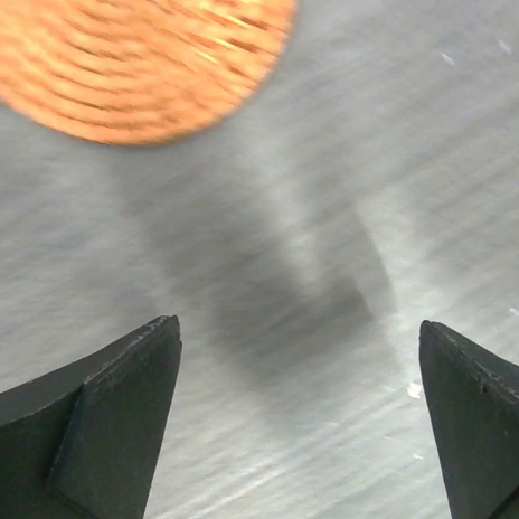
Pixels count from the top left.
<question>How far ahead along the tool axis is the coaster located at (x=120, y=72) from the TCP (inches)?</question>
<answer>2.3</answer>
<question>Please report the left/right offset of the coaster located at (x=120, y=72) from the gripper. (Unit: inches)</question>
<answer>left: 2.1</answer>
